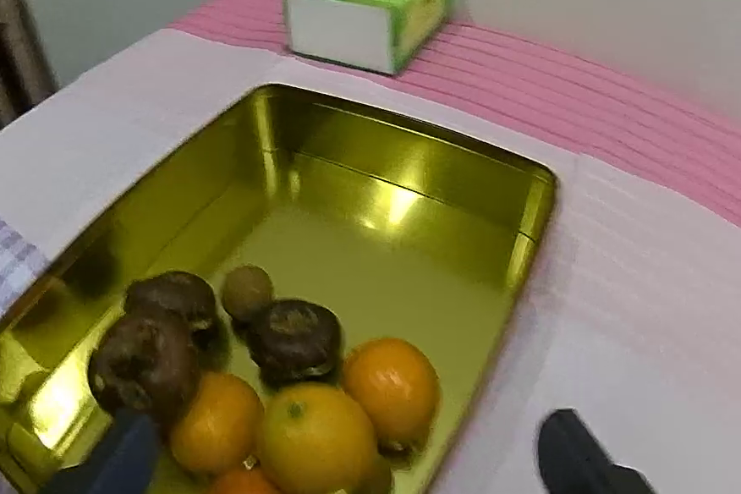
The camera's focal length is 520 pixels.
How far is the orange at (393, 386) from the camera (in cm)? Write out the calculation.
Actual span: about 4.2 cm
Opposite edges: (364, 343), (427, 436)
Span in the image = sqrt((427 - 364)^2 + (436 - 343)^2) = 112 px
Distance from the camera = focal length * actual span / span in the image = 520 * 4.2 / 112 = 19.5 cm
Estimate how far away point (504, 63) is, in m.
0.387
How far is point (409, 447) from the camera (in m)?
0.197
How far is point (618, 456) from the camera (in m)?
0.187
